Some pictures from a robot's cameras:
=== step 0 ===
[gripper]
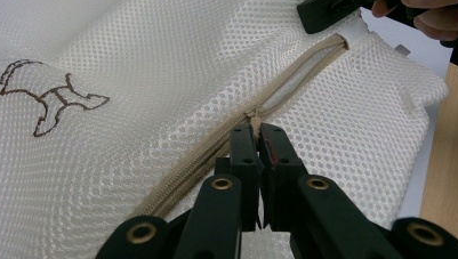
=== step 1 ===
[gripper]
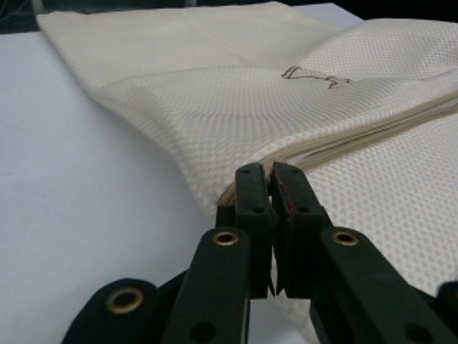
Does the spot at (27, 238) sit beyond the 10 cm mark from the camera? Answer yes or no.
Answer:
yes
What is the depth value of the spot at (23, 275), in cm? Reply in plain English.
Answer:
Relative to the camera, the spot at (23, 275) sits at a depth of 17.7 cm.
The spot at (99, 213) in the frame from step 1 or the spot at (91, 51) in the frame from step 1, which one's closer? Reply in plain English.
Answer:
Of the spot at (91, 51) in the frame from step 1 and the spot at (99, 213) in the frame from step 1, the shallower in depth is the spot at (99, 213) in the frame from step 1.
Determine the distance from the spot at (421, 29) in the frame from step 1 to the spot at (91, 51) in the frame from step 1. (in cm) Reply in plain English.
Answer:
Straight-line distance, the spot at (421, 29) in the frame from step 1 to the spot at (91, 51) in the frame from step 1: 36.0 cm.
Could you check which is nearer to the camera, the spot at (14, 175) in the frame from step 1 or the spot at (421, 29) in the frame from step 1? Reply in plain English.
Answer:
Looking at the spot at (14, 175) in the frame from step 1 and the spot at (421, 29) in the frame from step 1, the camera sits closer to the spot at (14, 175) in the frame from step 1.
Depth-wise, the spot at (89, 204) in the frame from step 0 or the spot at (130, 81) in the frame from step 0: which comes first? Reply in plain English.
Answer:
Between the spot at (130, 81) in the frame from step 0 and the spot at (89, 204) in the frame from step 0, the nearer to the camera turns out to be the spot at (89, 204) in the frame from step 0.
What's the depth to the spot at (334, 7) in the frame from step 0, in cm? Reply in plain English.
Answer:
From where the picture was taken, the spot at (334, 7) in the frame from step 0 is about 19.4 cm away.
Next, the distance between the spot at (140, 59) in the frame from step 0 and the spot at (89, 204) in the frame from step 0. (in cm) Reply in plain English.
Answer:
The vector from the spot at (140, 59) in the frame from step 0 to the spot at (89, 204) in the frame from step 0 has a length of 14.8 cm.
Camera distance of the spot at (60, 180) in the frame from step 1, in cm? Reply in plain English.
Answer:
Measured from the camera, the spot at (60, 180) in the frame from step 1 is 22.3 cm away.
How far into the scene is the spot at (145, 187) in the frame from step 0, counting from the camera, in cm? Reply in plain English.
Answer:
Along the camera's viewing axis, the spot at (145, 187) in the frame from step 0 is 11.1 cm out.
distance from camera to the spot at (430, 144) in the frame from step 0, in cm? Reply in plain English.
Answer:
The z-distance from the camera to the spot at (430, 144) in the frame from step 0 is 25.0 cm.
